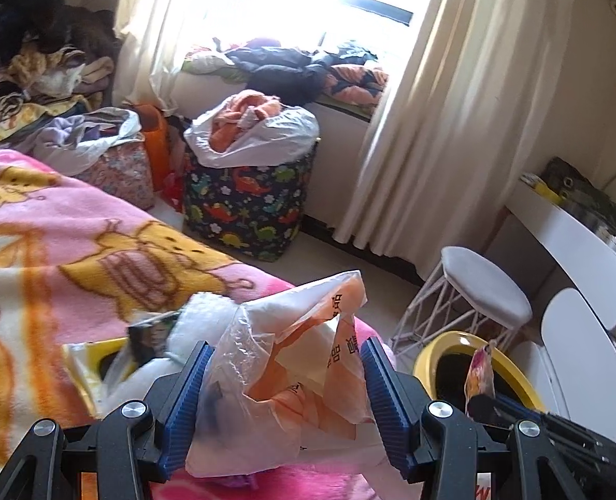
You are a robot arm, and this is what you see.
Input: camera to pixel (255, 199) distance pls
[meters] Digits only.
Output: 1.149
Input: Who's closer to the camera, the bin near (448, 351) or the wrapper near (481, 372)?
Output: wrapper
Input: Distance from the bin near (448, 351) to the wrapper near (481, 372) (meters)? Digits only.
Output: 0.176
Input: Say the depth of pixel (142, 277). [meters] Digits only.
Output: 0.310
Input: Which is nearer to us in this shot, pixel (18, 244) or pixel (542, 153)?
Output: pixel (18, 244)
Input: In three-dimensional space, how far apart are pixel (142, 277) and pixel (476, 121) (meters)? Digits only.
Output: 1.337
